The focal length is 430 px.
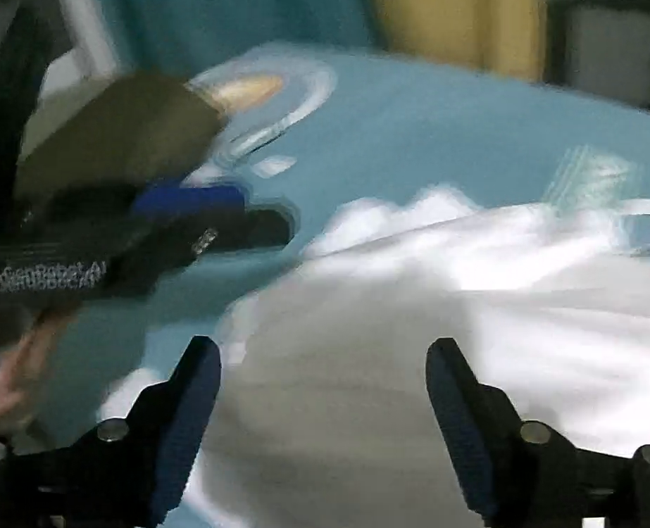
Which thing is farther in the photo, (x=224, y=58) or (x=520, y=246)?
(x=224, y=58)

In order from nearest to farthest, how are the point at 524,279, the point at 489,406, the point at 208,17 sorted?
1. the point at 489,406
2. the point at 524,279
3. the point at 208,17

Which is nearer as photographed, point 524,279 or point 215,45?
point 524,279

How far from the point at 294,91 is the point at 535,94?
0.298 meters

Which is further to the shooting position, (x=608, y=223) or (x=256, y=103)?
(x=256, y=103)

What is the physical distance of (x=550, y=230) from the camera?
0.269 metres

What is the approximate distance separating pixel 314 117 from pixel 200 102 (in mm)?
151

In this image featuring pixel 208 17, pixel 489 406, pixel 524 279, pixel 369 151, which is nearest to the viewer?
pixel 489 406

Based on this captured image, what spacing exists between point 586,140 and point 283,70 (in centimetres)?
42.7

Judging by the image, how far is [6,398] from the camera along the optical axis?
5.61 inches

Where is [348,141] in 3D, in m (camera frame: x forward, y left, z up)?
(0.415, -0.024, 0.120)

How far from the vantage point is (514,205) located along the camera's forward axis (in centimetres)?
29.8

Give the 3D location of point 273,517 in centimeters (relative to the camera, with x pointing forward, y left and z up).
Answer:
(20.2, 2.7, -13.5)

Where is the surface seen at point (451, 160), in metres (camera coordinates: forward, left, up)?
(0.358, -0.109, 0.089)

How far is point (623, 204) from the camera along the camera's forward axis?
0.274 meters

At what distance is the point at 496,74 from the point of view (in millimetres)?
501

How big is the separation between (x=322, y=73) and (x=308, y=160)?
8.68 inches

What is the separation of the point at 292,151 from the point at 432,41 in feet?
0.919

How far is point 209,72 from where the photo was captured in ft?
2.155

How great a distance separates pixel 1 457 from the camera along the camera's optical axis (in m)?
0.065

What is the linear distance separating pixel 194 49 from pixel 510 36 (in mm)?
541

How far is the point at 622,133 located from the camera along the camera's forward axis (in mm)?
341

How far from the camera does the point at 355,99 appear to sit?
47.7cm
